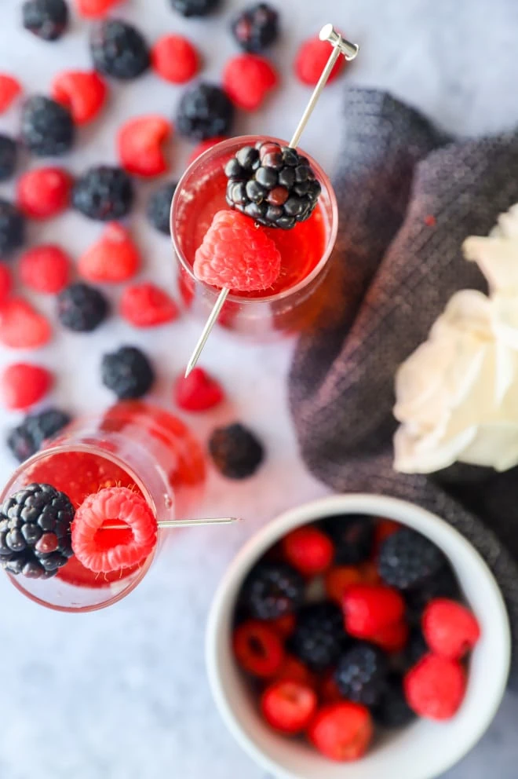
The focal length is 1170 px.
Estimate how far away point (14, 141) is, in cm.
44.6
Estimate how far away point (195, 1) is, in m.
0.430
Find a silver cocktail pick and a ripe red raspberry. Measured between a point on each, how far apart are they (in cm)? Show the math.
Silver cocktail pick: at (293, 142), depth ≈ 34.4 cm
Ripe red raspberry: at (237, 254), depth ≈ 34.4 cm
Difference in the image plane ≈ 3.7 cm
Depth difference = 34.4 - 34.4 = 0.0 cm
Total distance = √(difference in the image plane² + depth difference²) = √(3.7² + 0.0²) = 3.7 cm
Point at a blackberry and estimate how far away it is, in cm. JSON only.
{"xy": [271, 184], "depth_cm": 33.7}
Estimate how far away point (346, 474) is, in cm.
42.4
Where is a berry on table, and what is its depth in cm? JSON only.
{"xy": [118, 49], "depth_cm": 43.4}
